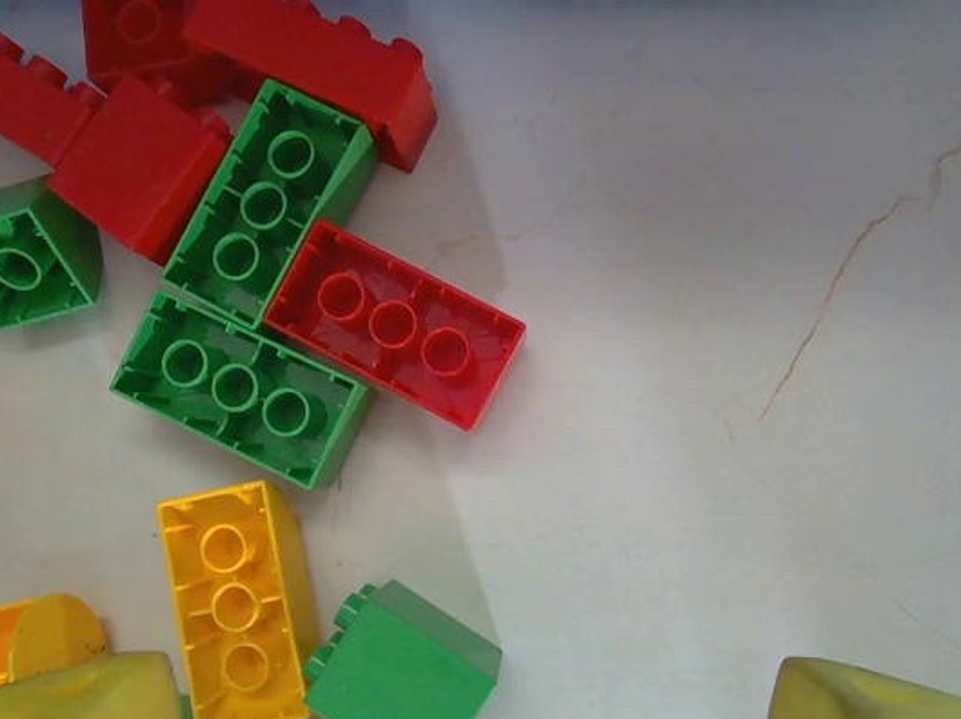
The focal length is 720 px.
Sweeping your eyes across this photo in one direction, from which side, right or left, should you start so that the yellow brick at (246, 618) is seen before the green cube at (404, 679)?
Left
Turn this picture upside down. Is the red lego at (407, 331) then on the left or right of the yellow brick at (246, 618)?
Left
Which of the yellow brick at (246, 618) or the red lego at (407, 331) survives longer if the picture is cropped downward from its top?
The yellow brick
